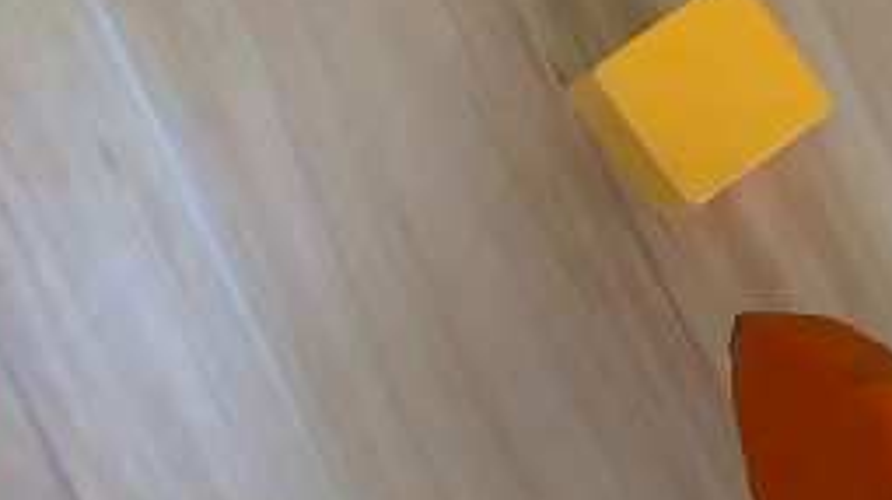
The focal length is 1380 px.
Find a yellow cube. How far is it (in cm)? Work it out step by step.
Position in the image: (708, 92)
Opposite edges: (649, 28), (751, 170)
Size in the image = sqrt((751 - 649)**2 + (170 - 28)**2) = 175 px
True size ~ 3.8 cm
Distance = focal length * true size / size in the image = 1380 * 3.8 / 175 = 30.0 cm
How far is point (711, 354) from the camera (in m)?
0.344
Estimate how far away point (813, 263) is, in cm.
34.2
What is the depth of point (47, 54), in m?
0.347
